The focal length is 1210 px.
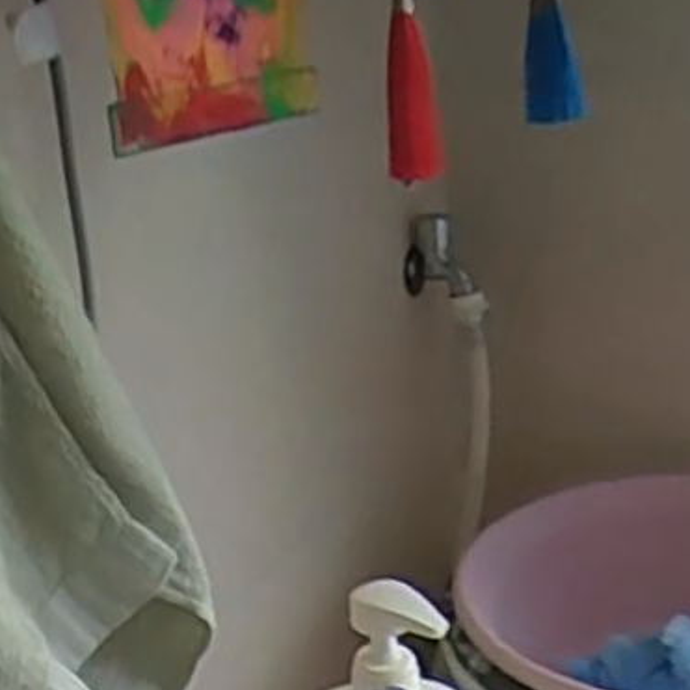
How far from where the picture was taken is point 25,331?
484 millimetres

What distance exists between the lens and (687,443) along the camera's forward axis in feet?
5.034

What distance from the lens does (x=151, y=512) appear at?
1.682 feet

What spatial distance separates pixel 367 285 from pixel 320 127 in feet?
0.618

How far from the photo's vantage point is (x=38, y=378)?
0.490 metres

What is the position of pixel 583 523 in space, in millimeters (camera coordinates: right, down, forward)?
(193, 147, 1006)

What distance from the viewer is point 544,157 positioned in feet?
3.276

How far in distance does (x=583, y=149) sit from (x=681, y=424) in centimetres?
58.6

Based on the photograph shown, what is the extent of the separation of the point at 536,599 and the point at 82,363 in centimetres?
62.5

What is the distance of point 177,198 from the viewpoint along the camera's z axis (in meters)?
0.791

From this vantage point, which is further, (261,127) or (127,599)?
(261,127)

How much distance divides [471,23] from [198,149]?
18.5 centimetres

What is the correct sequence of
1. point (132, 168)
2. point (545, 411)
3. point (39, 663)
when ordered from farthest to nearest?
point (545, 411), point (132, 168), point (39, 663)

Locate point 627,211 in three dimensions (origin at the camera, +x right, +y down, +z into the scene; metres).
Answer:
(0.250, -0.118, 1.115)

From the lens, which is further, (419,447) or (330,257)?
(419,447)

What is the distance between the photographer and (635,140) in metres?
0.985

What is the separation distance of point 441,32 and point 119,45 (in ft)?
0.672

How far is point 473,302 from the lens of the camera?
1.046 meters

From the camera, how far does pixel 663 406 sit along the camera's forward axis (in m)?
1.459

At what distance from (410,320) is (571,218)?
6.88 inches

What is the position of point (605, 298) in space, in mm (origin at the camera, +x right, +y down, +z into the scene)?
(266, -47, 1283)

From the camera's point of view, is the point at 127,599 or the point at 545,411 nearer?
the point at 127,599

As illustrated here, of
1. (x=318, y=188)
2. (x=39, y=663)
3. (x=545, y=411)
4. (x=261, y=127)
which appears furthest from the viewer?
(x=545, y=411)
